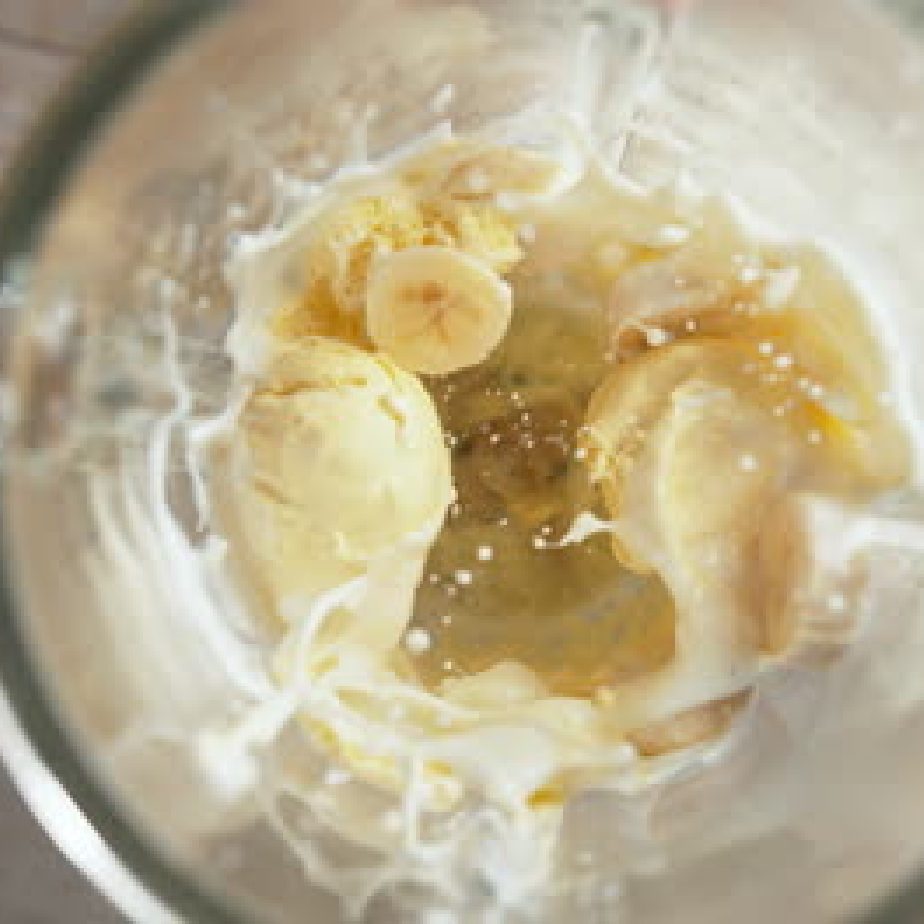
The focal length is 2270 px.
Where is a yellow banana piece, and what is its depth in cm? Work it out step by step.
Pixel: (435, 309)
Edges: (369, 295), (509, 320)
Size in the image = √((509 - 369)² + (320 - 295)²) = 142 px
Real size ≈ 3.0 cm
Distance from the camera = focal length × real size / size in the image = 2270 × 3.0 / 142 = 48.0 cm
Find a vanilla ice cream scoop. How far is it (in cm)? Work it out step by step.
Pixel: (337, 467)
Edges: (320, 593), (355, 348)
Size in the image = √((355 - 320)² + (593 - 348)²) = 247 px
Real size ≈ 5.2 cm
Distance from the camera = focal length × real size / size in the image = 2270 × 5.2 / 247 = 47.8 cm
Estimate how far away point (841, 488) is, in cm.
47.8
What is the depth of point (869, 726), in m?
0.47
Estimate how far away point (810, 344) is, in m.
0.48
